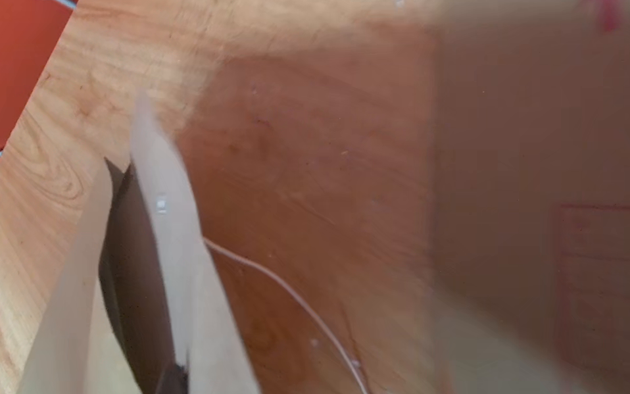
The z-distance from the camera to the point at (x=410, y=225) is 19.6 centimetres.
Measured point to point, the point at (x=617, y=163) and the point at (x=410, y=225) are 6.5 centimetres apart.
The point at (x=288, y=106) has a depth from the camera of 23.7 centimetres.
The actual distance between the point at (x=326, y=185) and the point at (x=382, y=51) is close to 6.5 centimetres.
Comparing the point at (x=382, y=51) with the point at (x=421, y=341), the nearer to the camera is the point at (x=421, y=341).
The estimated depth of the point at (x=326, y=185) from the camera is 21.7 centimetres.
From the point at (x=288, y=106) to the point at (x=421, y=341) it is 11.7 centimetres.
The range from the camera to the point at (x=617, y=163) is 17.3 centimetres.
